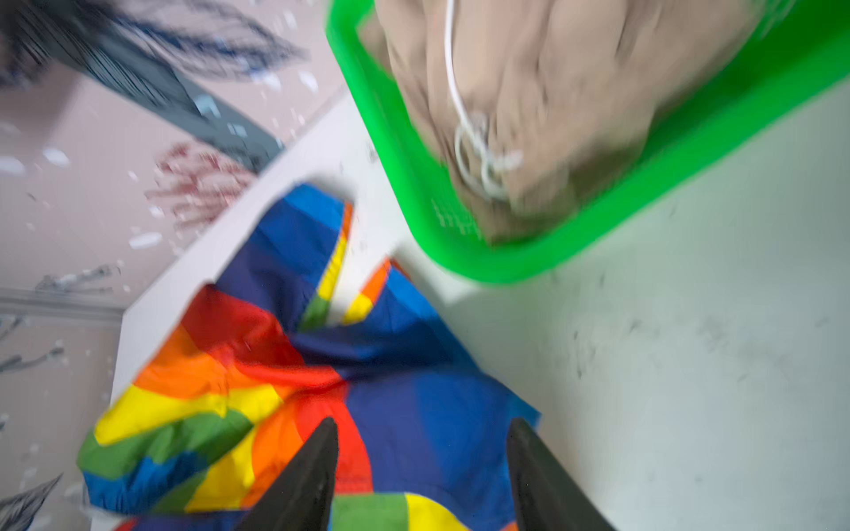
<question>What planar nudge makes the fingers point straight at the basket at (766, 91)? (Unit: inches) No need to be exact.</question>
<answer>right: 5; up: 4</answer>
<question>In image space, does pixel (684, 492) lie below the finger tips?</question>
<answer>yes</answer>
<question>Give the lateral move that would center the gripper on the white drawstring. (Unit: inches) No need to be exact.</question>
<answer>right: 2</answer>
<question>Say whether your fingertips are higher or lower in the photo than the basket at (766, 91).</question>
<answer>lower</answer>
